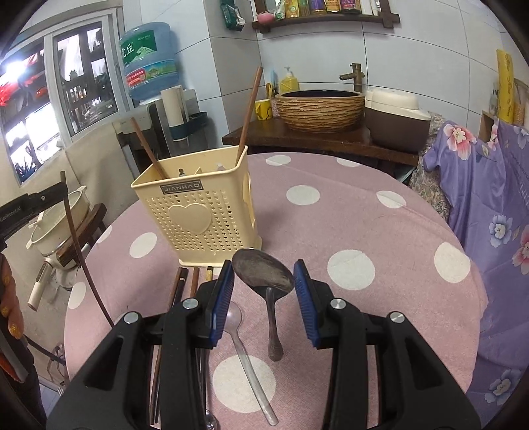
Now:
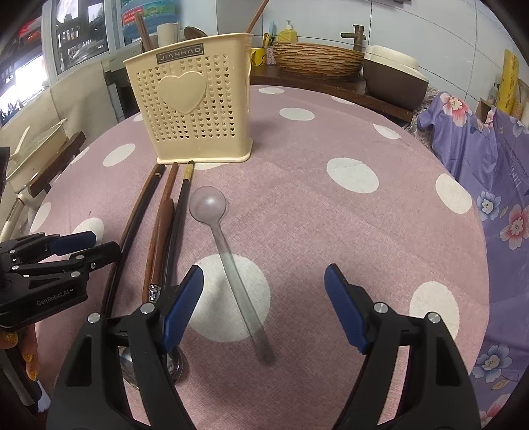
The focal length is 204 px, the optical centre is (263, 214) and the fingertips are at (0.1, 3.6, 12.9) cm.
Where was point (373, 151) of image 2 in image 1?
[374, 233]
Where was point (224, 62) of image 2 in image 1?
[223, 196]
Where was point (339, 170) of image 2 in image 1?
[339, 267]
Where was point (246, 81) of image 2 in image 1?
[245, 202]
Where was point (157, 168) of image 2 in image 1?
[180, 272]
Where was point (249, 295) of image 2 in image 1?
[260, 384]
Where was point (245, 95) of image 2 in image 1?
[247, 215]
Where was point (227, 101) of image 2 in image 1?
[232, 226]
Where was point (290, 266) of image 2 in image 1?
[290, 364]
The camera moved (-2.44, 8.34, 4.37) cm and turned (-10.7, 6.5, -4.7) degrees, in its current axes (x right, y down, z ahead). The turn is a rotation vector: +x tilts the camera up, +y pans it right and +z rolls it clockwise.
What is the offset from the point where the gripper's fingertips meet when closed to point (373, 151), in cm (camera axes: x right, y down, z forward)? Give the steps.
In image 1: (374, 233)
Lens distortion: too large to triangulate
Estimated depth ~ 26.7 cm
Right of the camera ~ 16.7 cm
Down from the camera ~ -9.4 cm
Offset = (right, down, depth) - fingertips = (16.7, -9.4, 26.7) - (0.1, 3.6, 12.9) = (16.6, -13.0, 13.8) cm
Is that point where the fingertips would close? no
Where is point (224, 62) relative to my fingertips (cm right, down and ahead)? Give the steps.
In image 1: (223, 196)
Lens distortion: too large to triangulate
Estimated depth ~ 15.2 cm
Right of the camera ~ -3.7 cm
Down from the camera ~ -14.4 cm
Offset = (right, down, depth) - fingertips = (-3.7, -14.4, 15.2) - (0.1, 3.6, 12.9) = (-3.8, -18.0, 2.3) cm
Is that point where the fingertips would close? no
